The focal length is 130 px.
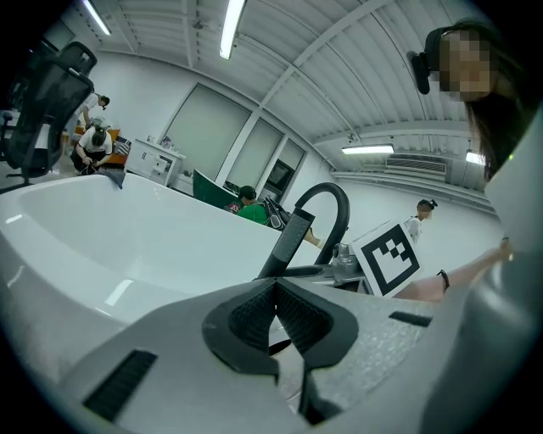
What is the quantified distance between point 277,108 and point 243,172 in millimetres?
1821

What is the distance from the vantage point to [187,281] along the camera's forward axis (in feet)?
2.09

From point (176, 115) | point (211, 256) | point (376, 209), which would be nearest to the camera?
point (211, 256)

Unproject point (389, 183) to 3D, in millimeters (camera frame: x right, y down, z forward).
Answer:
(2944, -817, 2528)

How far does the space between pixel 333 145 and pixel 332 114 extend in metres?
1.03

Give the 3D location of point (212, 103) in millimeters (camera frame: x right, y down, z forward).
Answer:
(-1406, -2627, 2258)

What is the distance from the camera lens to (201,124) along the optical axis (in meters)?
2.34

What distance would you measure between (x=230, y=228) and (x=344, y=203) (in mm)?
715

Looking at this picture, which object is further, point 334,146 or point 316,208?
point 316,208

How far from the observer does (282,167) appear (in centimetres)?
345.4

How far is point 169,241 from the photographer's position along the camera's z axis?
0.60 meters

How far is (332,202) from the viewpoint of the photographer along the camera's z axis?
3.96m

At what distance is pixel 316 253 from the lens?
121.4cm

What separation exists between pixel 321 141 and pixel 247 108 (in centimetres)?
201.6

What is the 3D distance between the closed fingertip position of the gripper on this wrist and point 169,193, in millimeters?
778

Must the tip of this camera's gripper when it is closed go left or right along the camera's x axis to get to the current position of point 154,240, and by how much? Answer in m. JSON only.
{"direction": "left", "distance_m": 0.661}

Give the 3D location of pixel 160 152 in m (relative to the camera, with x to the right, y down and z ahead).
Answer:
(-2.040, -1.163, 1.748)

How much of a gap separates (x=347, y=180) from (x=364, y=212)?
129.2 centimetres

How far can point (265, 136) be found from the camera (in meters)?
2.99

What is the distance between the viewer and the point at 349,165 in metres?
3.40

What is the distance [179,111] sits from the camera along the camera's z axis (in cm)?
201.5

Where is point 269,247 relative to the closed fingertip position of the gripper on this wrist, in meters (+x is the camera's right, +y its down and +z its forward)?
(-0.034, 0.196, 0.882)

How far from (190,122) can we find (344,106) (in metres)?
3.20

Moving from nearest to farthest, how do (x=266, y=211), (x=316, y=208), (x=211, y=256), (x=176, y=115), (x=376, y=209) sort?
(x=211, y=256) → (x=266, y=211) → (x=176, y=115) → (x=376, y=209) → (x=316, y=208)

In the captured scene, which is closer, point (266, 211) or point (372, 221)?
point (266, 211)

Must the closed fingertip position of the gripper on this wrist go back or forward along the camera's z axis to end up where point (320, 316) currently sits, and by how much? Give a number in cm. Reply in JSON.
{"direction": "back", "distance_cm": 2.8}

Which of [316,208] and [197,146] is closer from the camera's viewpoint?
[197,146]
